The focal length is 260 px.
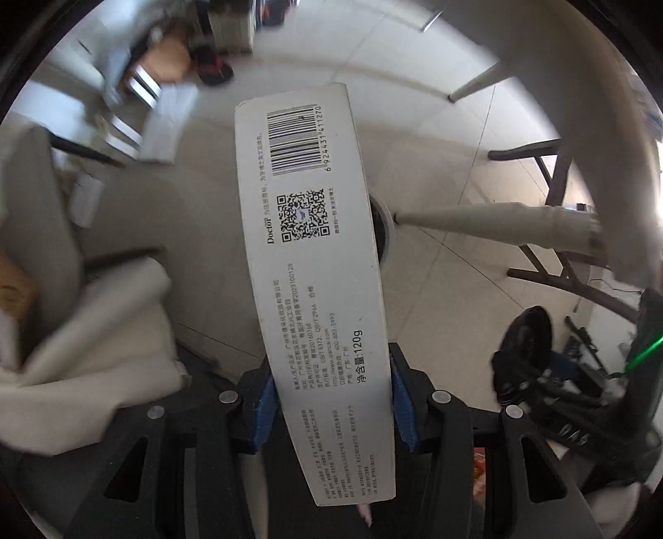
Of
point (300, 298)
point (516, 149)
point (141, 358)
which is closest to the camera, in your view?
point (300, 298)

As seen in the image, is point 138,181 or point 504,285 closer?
point 138,181

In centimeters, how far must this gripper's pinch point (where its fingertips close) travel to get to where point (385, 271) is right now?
66.7

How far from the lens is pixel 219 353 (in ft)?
2.322

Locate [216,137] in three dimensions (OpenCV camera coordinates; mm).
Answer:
(-328, -408, 572)

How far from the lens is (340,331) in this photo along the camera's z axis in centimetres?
9.4

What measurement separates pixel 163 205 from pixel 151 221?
5.8cm

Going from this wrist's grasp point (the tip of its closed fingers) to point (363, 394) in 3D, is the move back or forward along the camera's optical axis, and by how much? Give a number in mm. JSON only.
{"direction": "back", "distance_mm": 33}

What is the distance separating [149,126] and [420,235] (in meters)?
0.907

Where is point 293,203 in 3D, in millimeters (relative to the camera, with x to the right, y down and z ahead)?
(-14, -29, 89)

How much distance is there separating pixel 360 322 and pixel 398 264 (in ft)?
2.349

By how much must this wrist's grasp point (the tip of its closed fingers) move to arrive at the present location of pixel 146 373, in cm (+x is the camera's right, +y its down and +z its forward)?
(-39.1, 15.3, 27.4)

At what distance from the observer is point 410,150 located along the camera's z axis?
705 mm

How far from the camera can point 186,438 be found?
0.061 metres

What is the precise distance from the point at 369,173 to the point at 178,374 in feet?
2.433

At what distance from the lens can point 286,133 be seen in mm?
85

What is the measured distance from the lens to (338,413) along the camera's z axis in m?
0.098

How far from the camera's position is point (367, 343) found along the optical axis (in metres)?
0.095

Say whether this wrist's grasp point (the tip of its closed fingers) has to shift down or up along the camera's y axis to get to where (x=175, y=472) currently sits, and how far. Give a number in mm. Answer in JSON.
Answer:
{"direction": "down", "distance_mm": 22}

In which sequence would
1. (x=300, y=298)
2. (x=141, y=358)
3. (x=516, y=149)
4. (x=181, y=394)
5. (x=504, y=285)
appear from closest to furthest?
(x=300, y=298)
(x=141, y=358)
(x=181, y=394)
(x=516, y=149)
(x=504, y=285)

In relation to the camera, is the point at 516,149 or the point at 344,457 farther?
the point at 516,149

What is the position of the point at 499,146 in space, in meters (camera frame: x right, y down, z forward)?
(0.691, -0.568, 0.775)

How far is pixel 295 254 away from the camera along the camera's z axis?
9.1cm

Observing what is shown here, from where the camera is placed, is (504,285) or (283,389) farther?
(504,285)

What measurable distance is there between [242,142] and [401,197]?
0.723m

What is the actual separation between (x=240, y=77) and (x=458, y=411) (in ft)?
2.848

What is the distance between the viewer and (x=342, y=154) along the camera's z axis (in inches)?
3.43
